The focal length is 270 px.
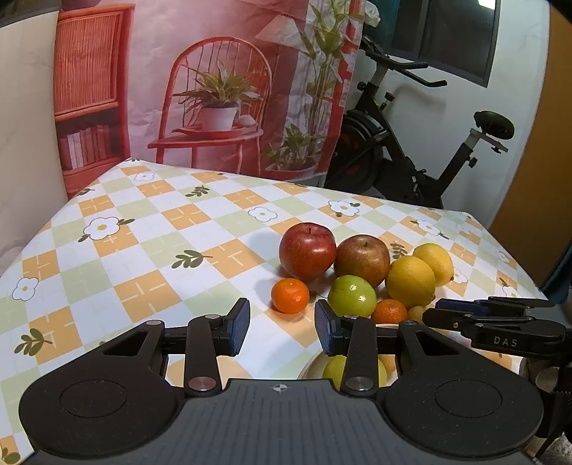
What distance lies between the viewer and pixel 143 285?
0.252 metres

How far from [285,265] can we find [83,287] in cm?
22.4

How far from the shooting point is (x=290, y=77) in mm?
916

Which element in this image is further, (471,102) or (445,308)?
(471,102)

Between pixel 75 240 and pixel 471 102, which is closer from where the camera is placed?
pixel 75 240

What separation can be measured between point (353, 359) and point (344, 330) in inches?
1.34

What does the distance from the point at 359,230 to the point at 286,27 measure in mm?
851

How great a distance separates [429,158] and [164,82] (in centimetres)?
136.6

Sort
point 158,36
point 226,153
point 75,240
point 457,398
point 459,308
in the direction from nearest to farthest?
1. point 457,398
2. point 459,308
3. point 75,240
4. point 158,36
5. point 226,153

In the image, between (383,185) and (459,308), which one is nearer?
(459,308)

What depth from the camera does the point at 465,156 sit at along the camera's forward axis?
0.953 metres

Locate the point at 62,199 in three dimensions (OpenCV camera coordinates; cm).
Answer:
(-63.3, -12.5, 57.8)

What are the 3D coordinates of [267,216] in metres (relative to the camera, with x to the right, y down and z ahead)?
(-0.019, -0.039, 0.403)

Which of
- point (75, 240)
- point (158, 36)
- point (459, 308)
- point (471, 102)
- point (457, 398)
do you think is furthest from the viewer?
point (471, 102)

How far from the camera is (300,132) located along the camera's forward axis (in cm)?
113.5

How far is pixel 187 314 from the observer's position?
0.775 ft

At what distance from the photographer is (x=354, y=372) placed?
0.216ft

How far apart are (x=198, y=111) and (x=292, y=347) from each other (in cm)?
79.2

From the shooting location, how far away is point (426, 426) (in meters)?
0.041

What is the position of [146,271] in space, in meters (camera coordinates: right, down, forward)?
(-0.148, 0.033, 0.268)

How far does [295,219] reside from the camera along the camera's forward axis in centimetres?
41.2

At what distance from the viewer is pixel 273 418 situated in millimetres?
49

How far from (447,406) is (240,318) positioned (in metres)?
0.097
